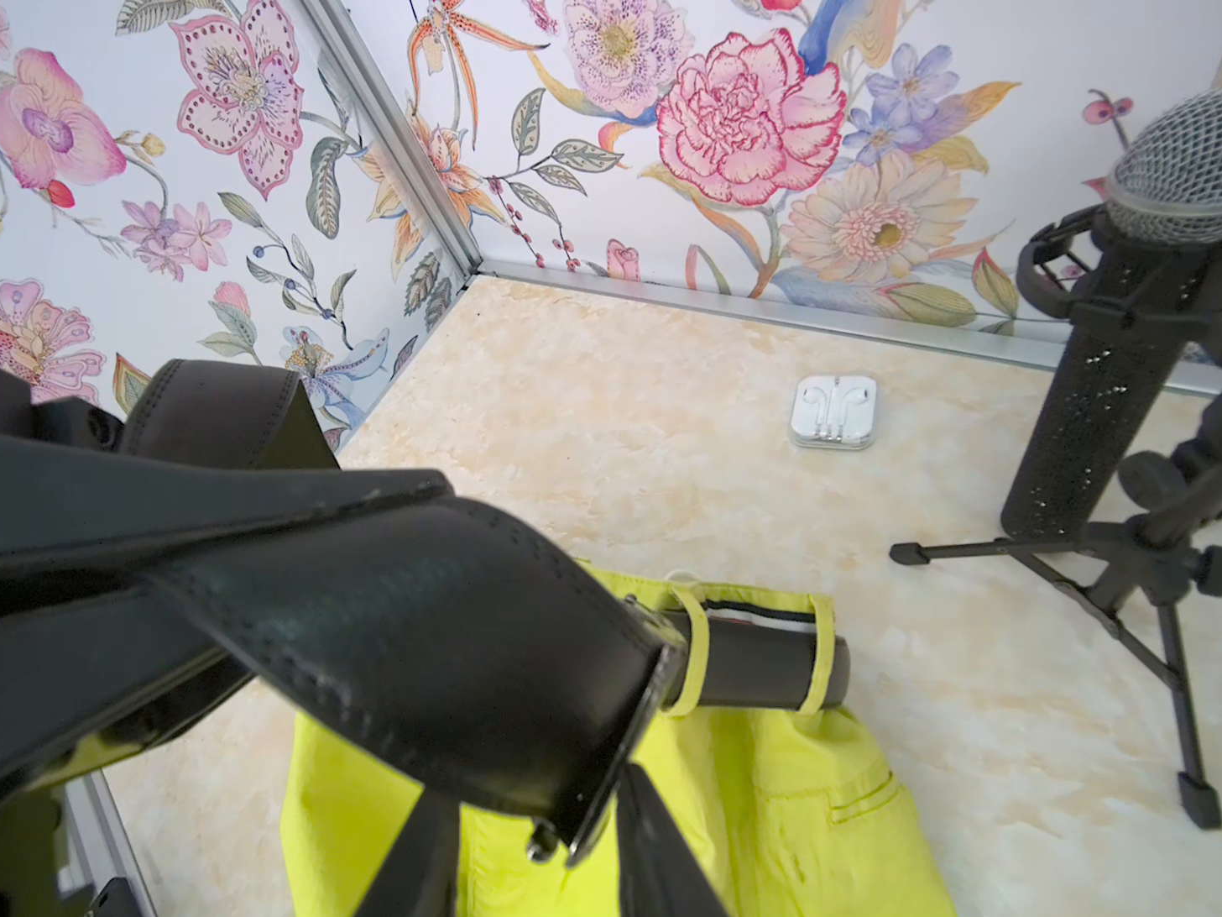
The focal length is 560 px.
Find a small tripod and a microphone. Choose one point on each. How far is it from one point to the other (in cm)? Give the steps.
Small tripod: at (1172, 495), depth ≈ 21.5 cm
Microphone: at (1127, 320), depth ≈ 22.3 cm
Gap across the image ≈ 6.5 cm
Depth gap = 22.3 − 21.5 = 0.8 cm
Distance = √(gap across the image² + depth gap²) = √(6.5² + 0.8²) = 6.5 cm
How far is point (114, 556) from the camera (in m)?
0.075
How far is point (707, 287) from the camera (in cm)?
60.4
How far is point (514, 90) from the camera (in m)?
0.549
